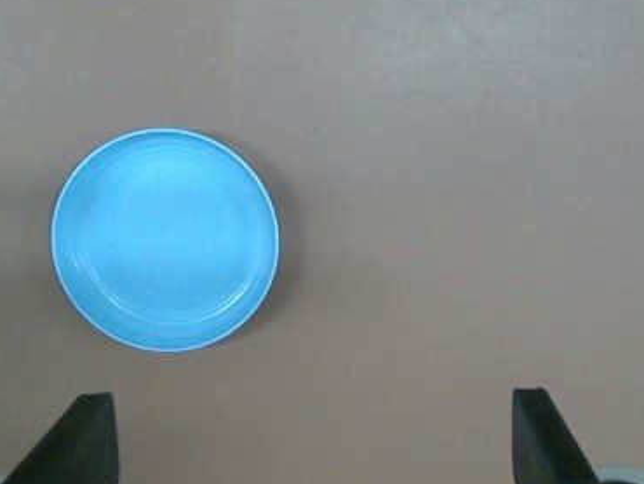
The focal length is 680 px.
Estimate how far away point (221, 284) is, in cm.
60.1
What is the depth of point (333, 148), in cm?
60.0
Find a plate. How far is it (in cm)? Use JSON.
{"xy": [164, 216], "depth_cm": 59.5}
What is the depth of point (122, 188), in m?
0.590
